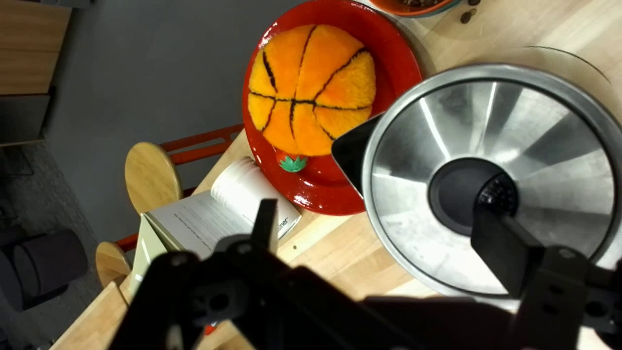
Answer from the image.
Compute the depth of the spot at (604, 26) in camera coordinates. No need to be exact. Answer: 30 cm
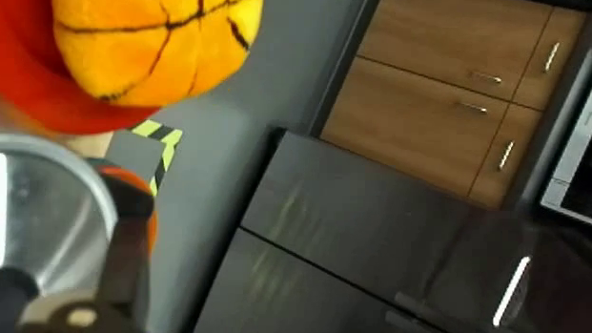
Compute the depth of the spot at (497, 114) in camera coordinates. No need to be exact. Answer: 279 cm
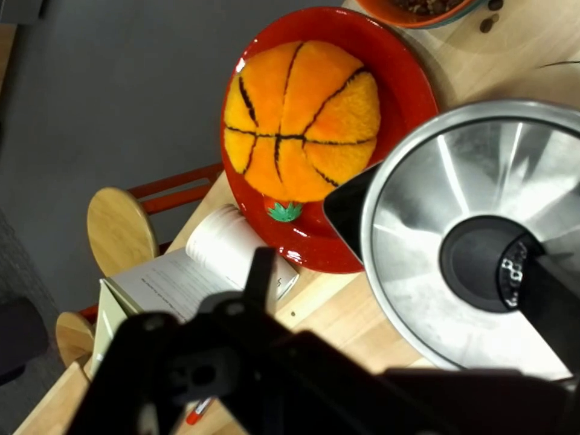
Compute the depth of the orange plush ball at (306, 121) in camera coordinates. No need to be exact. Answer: 35 cm
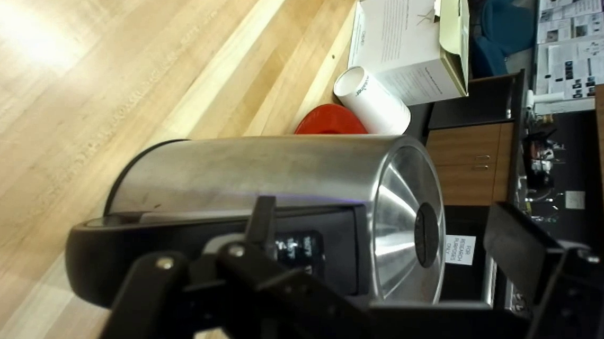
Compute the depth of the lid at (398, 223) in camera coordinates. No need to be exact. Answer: 20 cm
